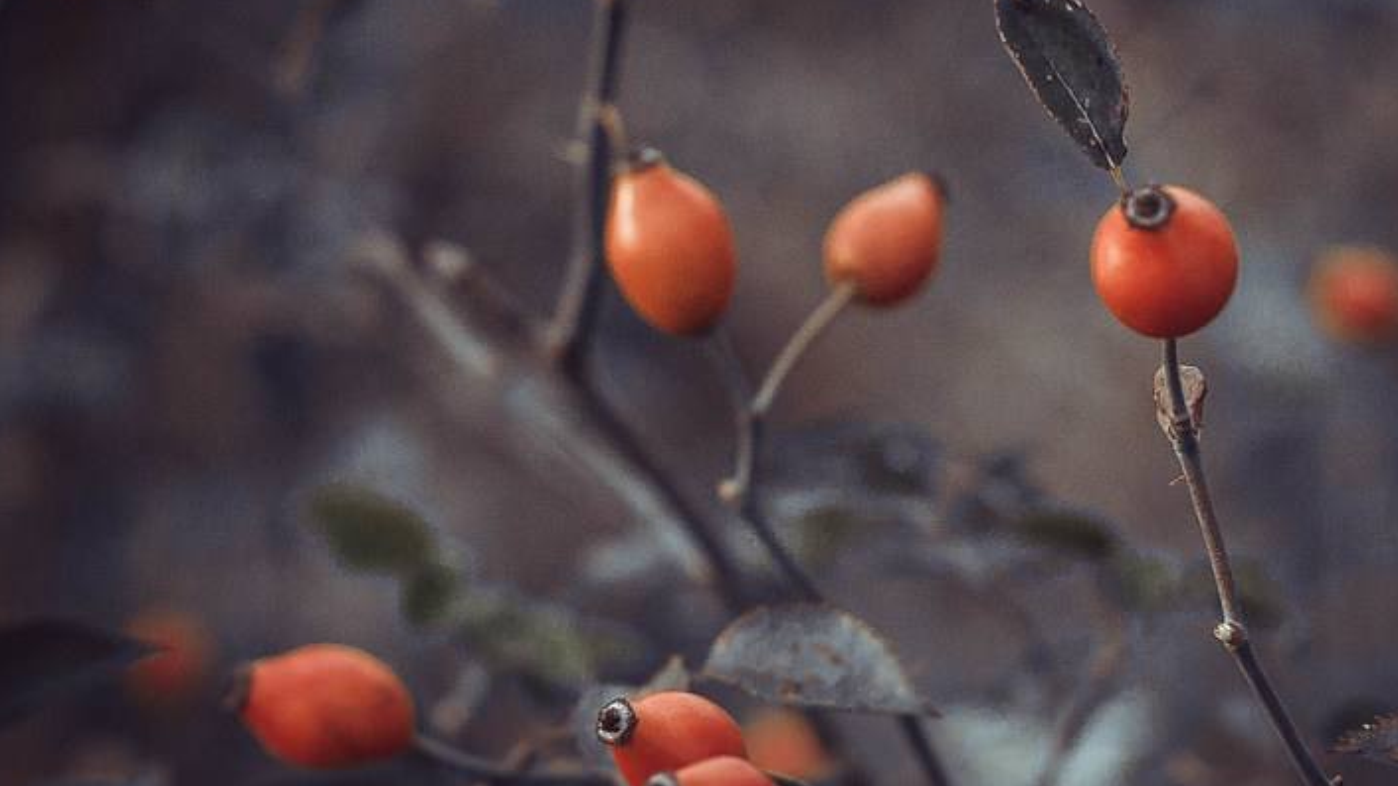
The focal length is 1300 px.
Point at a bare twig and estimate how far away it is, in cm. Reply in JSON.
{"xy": [1254, 664], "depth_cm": 12.2}
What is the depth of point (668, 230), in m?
0.143
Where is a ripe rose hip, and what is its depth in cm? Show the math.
Location: (327, 707)
Endpoints: (240, 693), (416, 721)
Size in the image = sqrt((416 - 240)**2 + (721 - 693)**2) = 178 px
True size ~ 2.0 cm
Depth = focal length * true size / size in the image = 1300 * 2.0 / 178 = 14.6 cm
